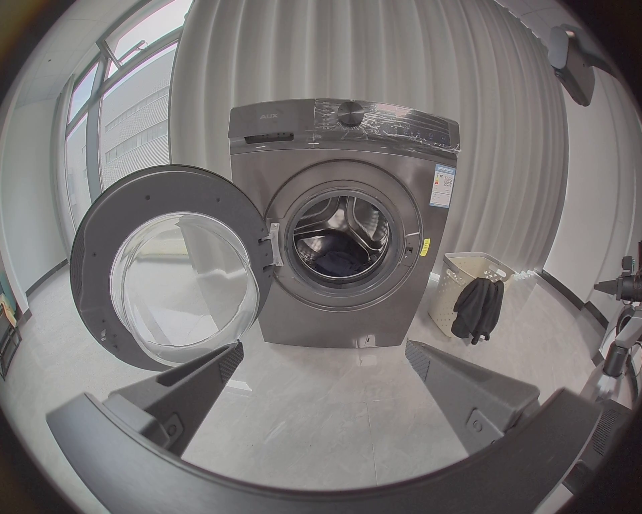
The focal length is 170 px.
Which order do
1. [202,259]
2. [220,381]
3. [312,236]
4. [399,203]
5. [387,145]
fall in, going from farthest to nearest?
[312,236]
[399,203]
[387,145]
[202,259]
[220,381]

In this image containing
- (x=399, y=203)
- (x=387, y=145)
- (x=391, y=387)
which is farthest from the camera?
(x=391, y=387)

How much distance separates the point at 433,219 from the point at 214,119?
1128 mm

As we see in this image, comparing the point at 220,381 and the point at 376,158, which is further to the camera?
the point at 376,158

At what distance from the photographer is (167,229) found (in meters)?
0.233

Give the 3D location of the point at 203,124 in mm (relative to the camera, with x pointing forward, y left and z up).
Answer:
(699, 655, 737)

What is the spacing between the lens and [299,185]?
1.339 ft

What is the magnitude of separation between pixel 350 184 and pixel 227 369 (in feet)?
1.386

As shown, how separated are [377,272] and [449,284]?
445 mm

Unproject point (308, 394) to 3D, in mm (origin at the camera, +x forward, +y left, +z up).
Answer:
(508, 42, -480)

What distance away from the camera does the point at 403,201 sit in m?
0.410

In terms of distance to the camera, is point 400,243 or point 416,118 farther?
point 400,243

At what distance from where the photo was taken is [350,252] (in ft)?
2.635

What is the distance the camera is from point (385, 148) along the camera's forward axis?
0.348 m

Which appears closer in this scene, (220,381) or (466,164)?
(220,381)

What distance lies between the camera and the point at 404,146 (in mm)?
339

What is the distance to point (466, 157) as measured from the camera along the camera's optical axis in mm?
784

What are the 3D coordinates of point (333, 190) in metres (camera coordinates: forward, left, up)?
(0.405, -0.031, 0.162)

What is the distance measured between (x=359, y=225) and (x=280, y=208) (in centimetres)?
40.9

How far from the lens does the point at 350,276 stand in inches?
23.50

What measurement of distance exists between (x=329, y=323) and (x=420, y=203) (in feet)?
1.596

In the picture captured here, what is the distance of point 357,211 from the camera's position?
71.2 centimetres

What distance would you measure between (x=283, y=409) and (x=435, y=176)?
828 millimetres
